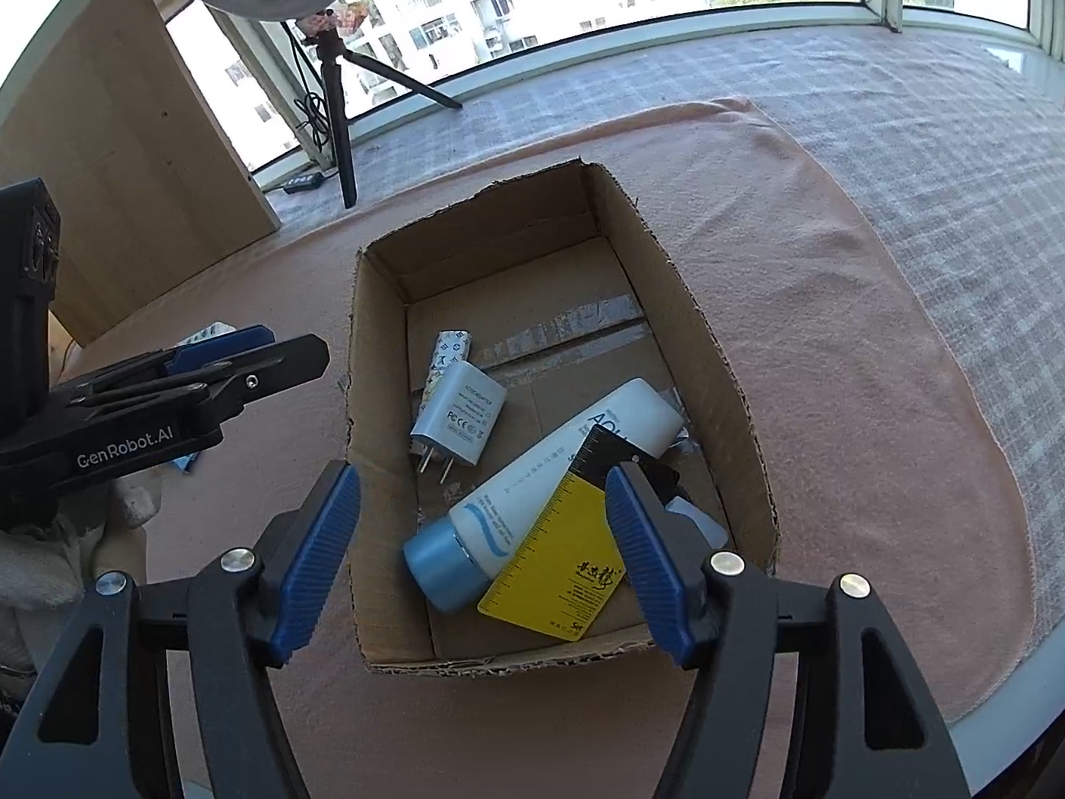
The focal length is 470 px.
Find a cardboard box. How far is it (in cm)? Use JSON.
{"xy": [572, 302], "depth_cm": 29.0}
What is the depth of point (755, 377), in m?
0.223
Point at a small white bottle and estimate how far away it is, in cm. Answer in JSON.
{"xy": [459, 551], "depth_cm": 19.4}
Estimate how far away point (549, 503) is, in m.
0.180
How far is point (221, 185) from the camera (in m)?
0.475
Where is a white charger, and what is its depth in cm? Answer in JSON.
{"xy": [455, 422], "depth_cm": 24.8}
